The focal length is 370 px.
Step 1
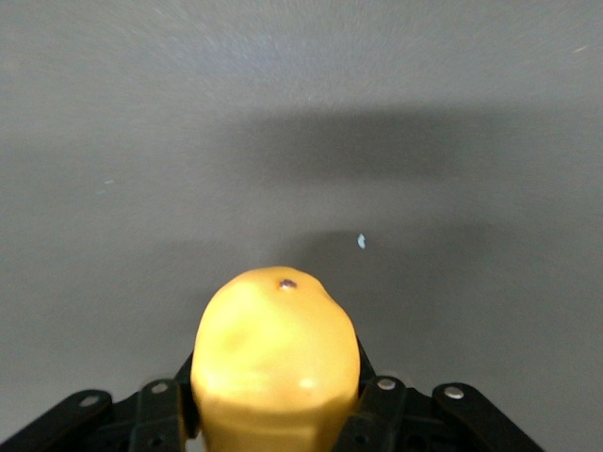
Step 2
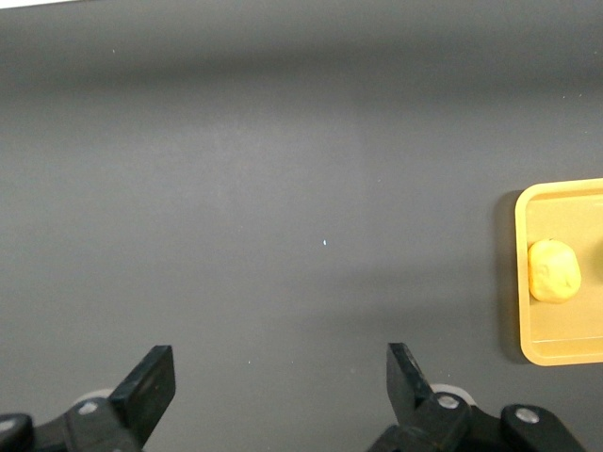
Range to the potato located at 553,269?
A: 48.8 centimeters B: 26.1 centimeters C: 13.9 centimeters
A
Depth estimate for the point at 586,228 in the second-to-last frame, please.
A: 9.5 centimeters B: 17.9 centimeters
B
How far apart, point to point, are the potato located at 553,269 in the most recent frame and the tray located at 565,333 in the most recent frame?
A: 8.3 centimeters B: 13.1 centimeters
B
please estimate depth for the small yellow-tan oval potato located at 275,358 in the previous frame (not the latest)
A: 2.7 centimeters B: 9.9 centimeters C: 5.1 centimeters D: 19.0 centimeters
B
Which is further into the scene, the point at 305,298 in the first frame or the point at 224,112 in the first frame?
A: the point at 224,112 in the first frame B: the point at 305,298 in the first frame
A
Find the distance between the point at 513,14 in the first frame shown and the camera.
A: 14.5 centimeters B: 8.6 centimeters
A
